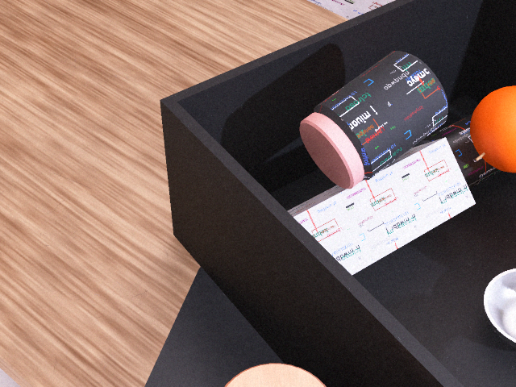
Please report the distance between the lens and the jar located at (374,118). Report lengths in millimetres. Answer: 718
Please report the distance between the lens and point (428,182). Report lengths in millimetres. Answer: 789
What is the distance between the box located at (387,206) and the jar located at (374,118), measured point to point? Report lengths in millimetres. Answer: 91
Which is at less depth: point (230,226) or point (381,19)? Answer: point (230,226)
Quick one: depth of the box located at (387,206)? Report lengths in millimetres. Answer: 769
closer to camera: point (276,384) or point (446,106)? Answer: point (276,384)
